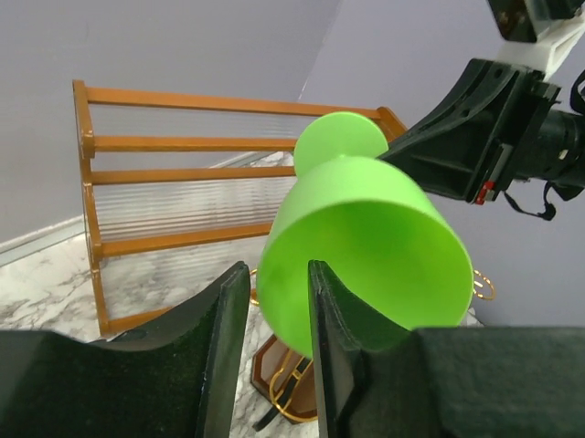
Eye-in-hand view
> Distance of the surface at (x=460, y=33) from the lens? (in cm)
66.2
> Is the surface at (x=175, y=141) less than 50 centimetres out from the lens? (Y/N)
Y
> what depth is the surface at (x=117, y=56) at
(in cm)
48.9
